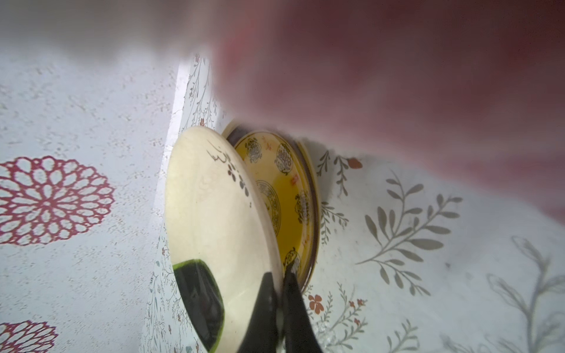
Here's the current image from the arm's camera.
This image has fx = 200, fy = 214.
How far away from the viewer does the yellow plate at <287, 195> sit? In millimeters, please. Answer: 158
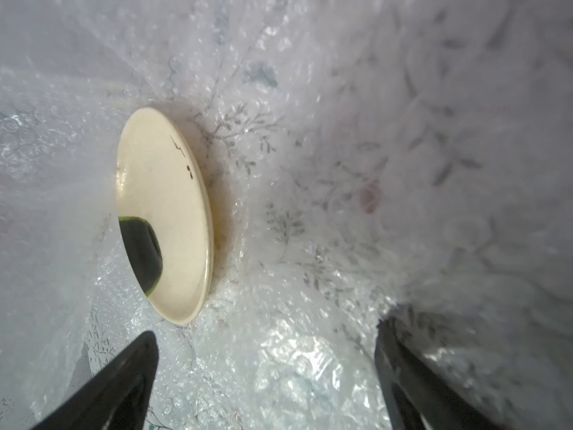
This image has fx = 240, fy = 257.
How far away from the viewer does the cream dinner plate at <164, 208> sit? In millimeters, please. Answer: 190
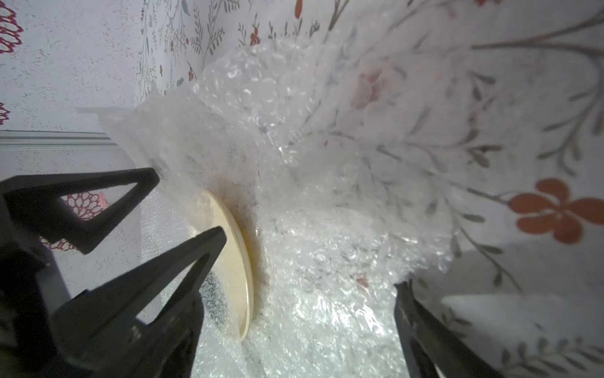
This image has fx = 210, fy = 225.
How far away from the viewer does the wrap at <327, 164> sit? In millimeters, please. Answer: 125
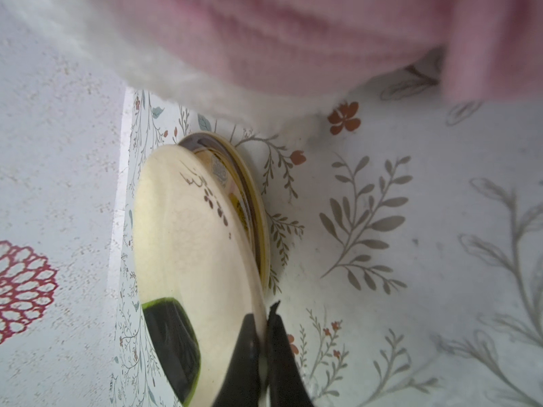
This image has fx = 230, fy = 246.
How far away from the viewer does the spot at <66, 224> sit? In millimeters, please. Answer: 346
